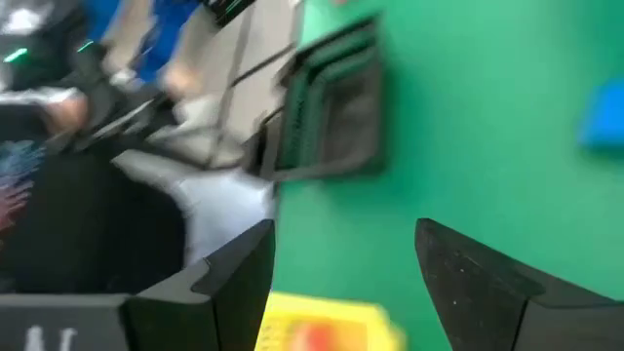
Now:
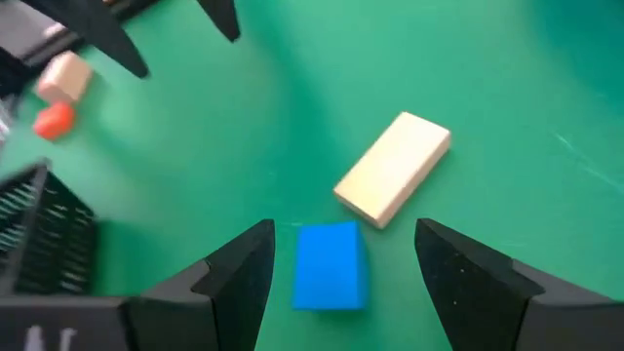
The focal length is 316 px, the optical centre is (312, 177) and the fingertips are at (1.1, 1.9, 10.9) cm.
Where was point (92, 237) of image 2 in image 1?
[385, 91]
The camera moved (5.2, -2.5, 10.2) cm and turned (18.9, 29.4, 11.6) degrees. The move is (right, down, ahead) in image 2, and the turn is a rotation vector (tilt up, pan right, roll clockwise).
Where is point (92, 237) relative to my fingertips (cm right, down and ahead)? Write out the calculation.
In image 1: (385, 91)
Lens distortion: small
Without the rotation = (385, 91) rotated by (-18.9, -29.4, -11.6) degrees = (211, 202)
Shift in x = 211 - 92 = 119 px
Pixels from centre = 211 - 312 = -101 px
Depth = (focal length × move right - pixels from centre × move ahead) / shift = (316 × 5.2 - (-101) × 10.2) / 119 = (1643.2 - (-1030.2)) / 119 = 2673.4 / 119 = 22.5 cm
Right of the camera ≈ -15.9 cm
Down from the camera ≈ 4.3 cm
Offset = (right, down, depth) - fingertips = (-15.9, 4.3, 22.5) - (1.1, 1.9, 10.9) = (-17.0, 2.4, 11.6) cm
Would the fingertips close on that exact spot? no
